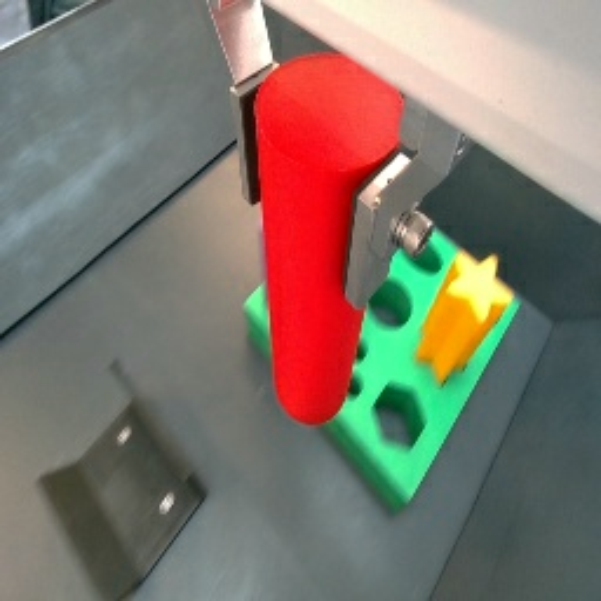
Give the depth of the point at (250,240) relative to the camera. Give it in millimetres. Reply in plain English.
The estimated depth of the point at (250,240) from the camera is 520 millimetres.
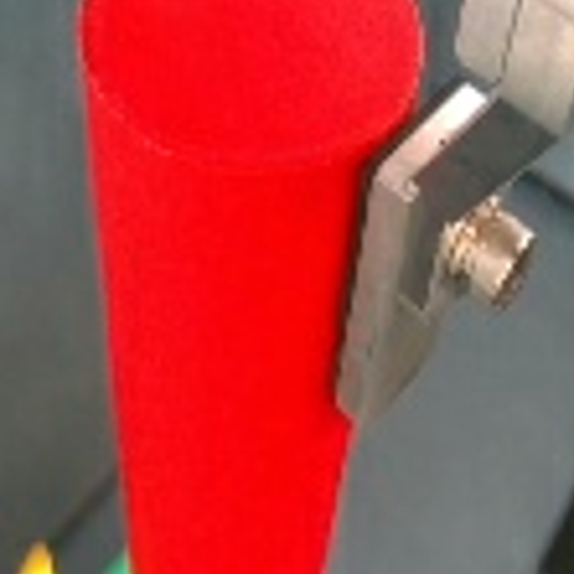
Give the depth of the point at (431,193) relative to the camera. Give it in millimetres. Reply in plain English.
The estimated depth of the point at (431,193) from the camera is 110 millimetres.
